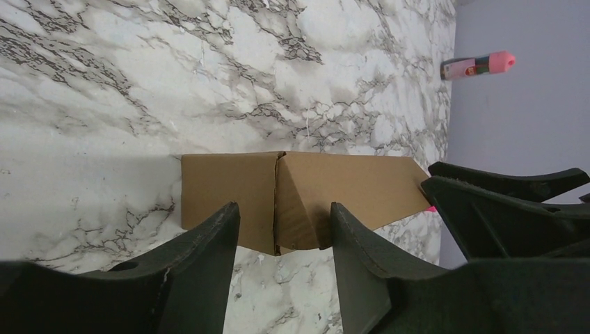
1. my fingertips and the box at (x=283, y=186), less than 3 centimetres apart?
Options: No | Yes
Yes
